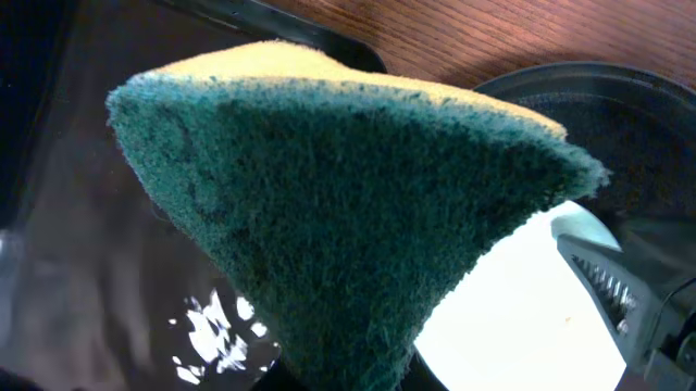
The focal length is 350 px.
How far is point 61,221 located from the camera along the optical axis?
0.206 meters

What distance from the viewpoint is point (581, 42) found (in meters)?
0.245

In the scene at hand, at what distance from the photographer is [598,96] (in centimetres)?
24.0

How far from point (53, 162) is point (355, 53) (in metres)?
0.185

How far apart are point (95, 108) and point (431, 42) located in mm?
208

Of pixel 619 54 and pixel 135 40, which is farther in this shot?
pixel 619 54

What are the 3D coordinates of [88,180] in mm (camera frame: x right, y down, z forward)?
(-154, -9, 206)

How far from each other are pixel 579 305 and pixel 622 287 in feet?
0.251

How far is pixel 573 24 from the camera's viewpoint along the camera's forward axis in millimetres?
243

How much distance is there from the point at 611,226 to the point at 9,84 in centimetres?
36.8

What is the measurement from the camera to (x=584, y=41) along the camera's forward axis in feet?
0.805

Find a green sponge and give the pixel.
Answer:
(348,206)

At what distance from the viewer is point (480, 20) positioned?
0.766 ft

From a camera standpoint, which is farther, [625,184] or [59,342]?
[625,184]

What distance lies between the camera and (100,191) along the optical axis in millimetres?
207

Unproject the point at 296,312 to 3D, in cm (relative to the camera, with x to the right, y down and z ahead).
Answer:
(-1.0, 2.1, 6.2)

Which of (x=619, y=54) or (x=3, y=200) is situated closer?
(x=3, y=200)

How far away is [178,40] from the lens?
0.674 ft
